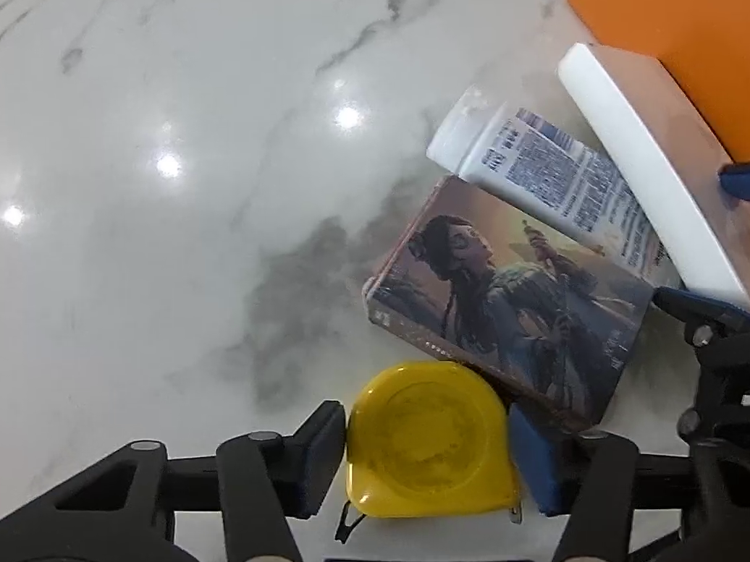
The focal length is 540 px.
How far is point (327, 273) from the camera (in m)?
0.204
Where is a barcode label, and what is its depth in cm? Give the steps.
Pixel: (533, 120)
Edge pixels: (518, 110), (572, 146)
Span in pixels = √((572 - 518)² + (146 - 110)²) = 65 px
Actual span ≈ 2.6 cm
Distance from the camera = focal length × actual span / span in pixels = 540 × 2.6 / 65 = 21.6 cm
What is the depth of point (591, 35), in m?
0.271
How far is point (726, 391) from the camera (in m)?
0.129
